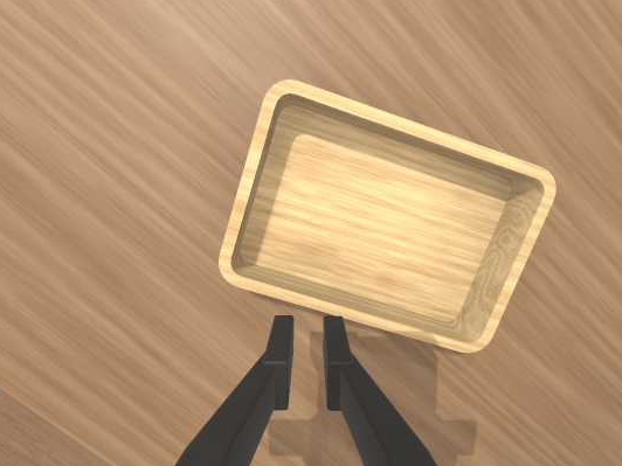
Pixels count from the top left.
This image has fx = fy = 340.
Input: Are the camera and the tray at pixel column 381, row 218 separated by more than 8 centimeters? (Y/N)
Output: Y.
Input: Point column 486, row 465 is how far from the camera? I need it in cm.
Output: Approximately 22.3 centimeters.
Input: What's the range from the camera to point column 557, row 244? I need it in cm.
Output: Approximately 19.7 centimeters.
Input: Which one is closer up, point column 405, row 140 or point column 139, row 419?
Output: Point column 405, row 140.
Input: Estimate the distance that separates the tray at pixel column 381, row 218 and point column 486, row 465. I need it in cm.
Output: Approximately 18.4 centimeters.
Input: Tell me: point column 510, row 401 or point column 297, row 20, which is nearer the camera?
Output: Point column 297, row 20.
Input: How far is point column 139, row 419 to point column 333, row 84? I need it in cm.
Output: Approximately 23.0 centimeters.
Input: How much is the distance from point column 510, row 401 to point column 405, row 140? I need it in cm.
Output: Approximately 18.0 centimeters.
